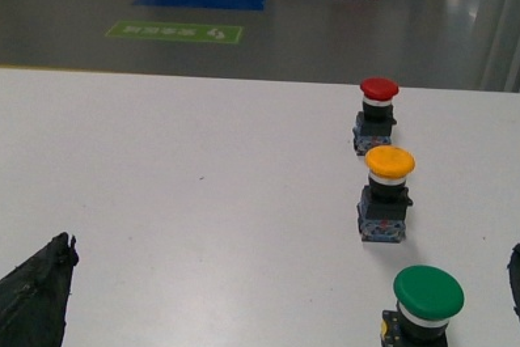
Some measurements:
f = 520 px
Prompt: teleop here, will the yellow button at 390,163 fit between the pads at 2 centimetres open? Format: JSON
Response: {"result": false}

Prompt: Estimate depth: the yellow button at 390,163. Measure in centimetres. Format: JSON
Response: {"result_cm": 39.6}

